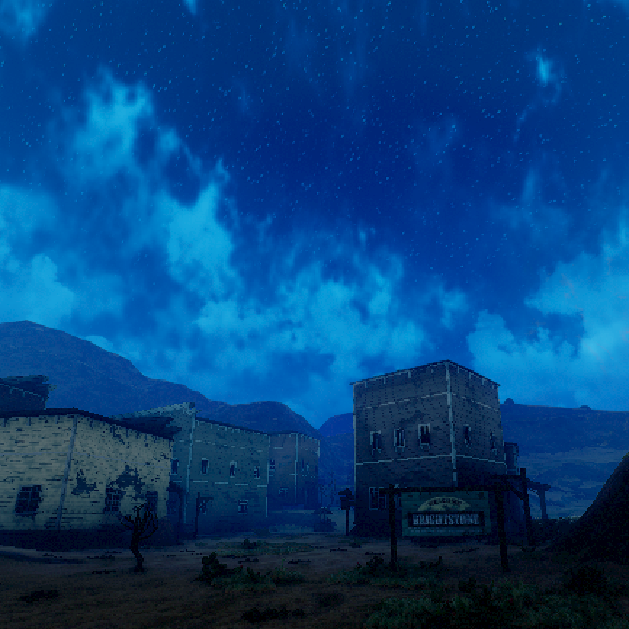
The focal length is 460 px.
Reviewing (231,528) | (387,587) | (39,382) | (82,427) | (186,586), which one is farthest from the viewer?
(231,528)

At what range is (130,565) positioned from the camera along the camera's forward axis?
14718 mm

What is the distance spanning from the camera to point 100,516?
88.9 ft

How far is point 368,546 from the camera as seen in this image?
20397 millimetres

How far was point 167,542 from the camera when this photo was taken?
2687cm

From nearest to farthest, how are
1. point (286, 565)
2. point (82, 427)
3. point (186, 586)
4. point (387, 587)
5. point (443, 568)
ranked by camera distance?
point (387, 587), point (186, 586), point (443, 568), point (286, 565), point (82, 427)

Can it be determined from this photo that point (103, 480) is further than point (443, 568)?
Yes

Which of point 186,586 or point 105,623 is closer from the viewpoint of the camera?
point 105,623

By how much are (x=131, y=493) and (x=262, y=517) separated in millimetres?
25981

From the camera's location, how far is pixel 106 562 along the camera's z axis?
15.5 m

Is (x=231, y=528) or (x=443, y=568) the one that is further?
(x=231, y=528)

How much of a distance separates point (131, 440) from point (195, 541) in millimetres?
8383

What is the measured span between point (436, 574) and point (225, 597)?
4993mm

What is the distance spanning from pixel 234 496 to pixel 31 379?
22.5m

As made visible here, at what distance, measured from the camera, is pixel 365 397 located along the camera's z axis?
111ft

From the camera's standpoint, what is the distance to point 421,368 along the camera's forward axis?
1224 inches

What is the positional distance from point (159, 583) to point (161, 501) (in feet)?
79.9

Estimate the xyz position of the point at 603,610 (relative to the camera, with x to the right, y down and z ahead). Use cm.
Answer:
(409, 420, 576)

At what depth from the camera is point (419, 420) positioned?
98.3 feet

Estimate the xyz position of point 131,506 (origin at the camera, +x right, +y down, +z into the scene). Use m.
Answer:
(-11.61, 12.54, 29.75)

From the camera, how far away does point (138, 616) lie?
23.1 ft

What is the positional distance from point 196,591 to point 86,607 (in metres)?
2.23

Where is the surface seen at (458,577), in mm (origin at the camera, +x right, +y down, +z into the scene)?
(3502, 6411, 10291)
